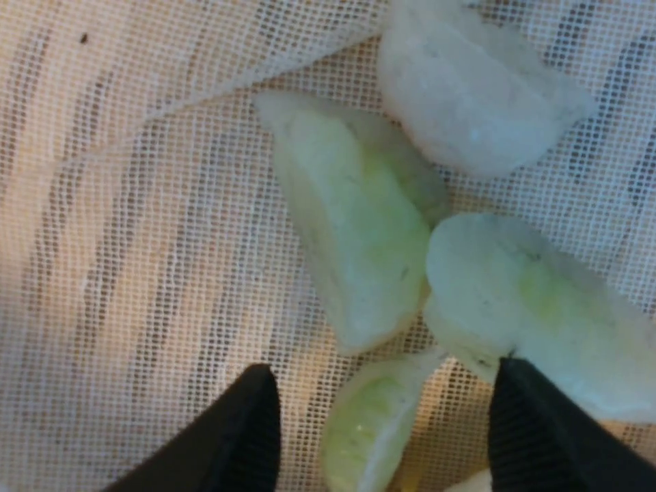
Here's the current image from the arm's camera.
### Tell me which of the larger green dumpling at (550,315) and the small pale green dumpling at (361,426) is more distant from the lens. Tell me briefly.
The small pale green dumpling, I'd say.

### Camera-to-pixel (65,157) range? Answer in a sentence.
I'd say 14.7 centimeters.

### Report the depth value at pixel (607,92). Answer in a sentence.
It's about 13.6 centimeters away.

